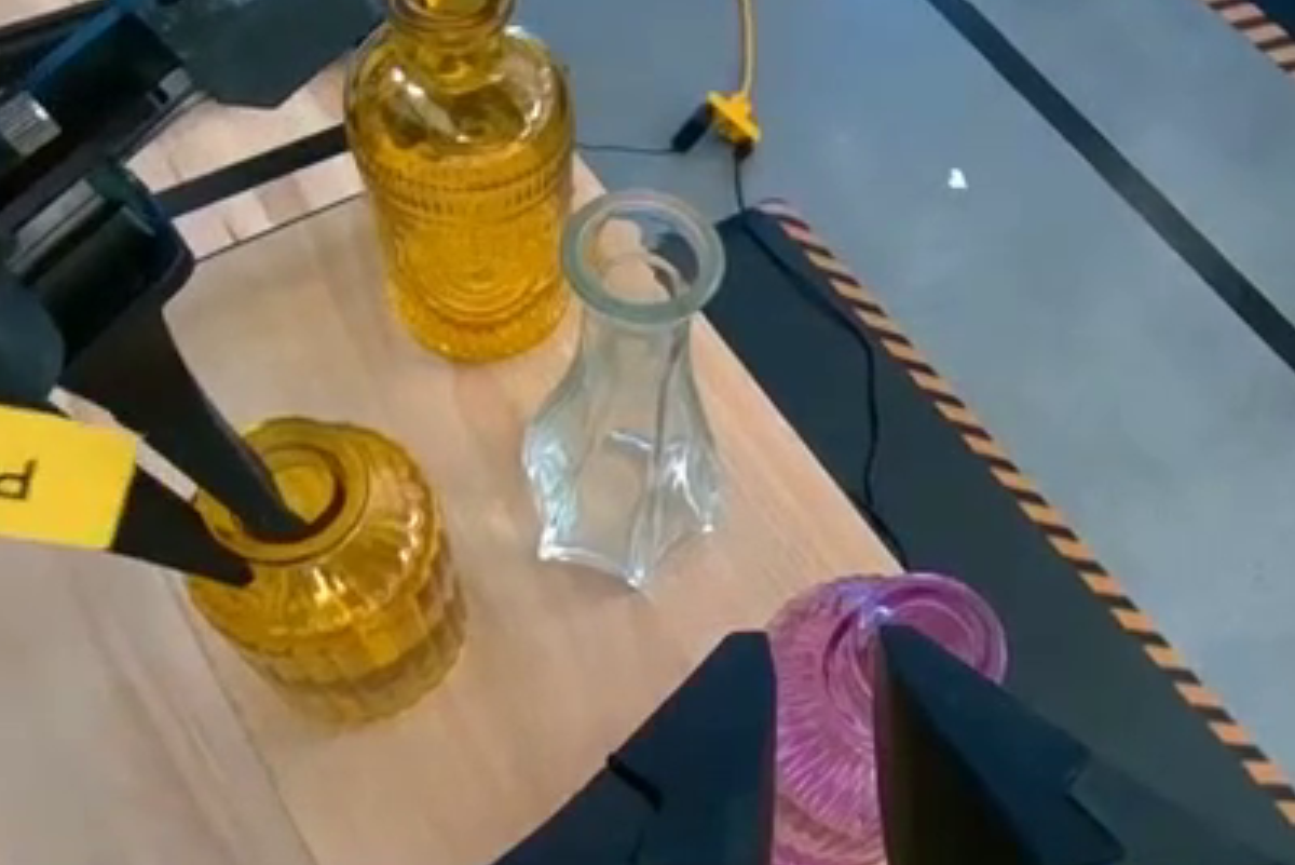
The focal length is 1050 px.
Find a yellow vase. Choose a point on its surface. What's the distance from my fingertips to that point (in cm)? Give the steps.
Where the fingertips would meet: at (827, 672), depth: about 10.9 cm
Yellow vase: at (458, 89), depth: about 27.6 cm
Ahead = object depth - fingertip depth = 27.6 - 10.9 = 16.7 cm
Right of the fingertips: about -8.2 cm
Down from the fingertips: about -12.6 cm
Total distance = sqrt(ahead^2 + right^2 + down^2) = sqrt(16.7^2 + (-8.2)^2 + (-12.6)^2) = 22.5 cm
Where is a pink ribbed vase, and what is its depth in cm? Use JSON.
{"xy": [823, 626], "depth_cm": 22.2}
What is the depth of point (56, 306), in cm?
17.2
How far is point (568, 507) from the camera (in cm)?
33.6
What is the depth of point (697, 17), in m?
1.880
